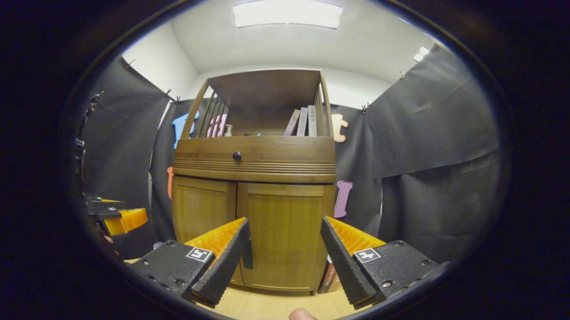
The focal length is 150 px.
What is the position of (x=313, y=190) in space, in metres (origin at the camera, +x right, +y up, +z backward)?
(0.072, -0.078, -0.358)

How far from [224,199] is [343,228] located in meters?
0.347

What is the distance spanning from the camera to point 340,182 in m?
0.934

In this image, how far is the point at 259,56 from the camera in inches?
67.78

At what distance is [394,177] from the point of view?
70.6 cm

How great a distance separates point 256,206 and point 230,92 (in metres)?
0.722

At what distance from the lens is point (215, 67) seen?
184.6 centimetres

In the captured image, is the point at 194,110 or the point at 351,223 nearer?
the point at 194,110

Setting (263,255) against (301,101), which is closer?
(263,255)

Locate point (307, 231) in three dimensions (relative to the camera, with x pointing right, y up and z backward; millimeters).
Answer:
(60, -207, -338)

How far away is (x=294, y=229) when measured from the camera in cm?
34.2

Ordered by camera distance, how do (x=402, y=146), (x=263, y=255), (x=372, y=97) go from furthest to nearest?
(x=372, y=97)
(x=402, y=146)
(x=263, y=255)

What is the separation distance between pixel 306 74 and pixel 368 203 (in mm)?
1040

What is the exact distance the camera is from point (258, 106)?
828mm

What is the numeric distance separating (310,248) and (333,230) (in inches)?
11.58

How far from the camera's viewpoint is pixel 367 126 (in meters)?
1.042

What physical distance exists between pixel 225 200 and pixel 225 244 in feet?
1.014

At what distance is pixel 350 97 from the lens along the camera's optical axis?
169.7 centimetres

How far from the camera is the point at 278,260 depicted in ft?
1.059

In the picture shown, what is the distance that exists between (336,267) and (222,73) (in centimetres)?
286.0

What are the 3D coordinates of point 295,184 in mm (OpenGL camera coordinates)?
(27, -61, -365)

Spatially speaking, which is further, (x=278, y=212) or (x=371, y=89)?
(x=371, y=89)

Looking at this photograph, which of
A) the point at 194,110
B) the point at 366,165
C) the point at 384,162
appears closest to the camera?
the point at 194,110
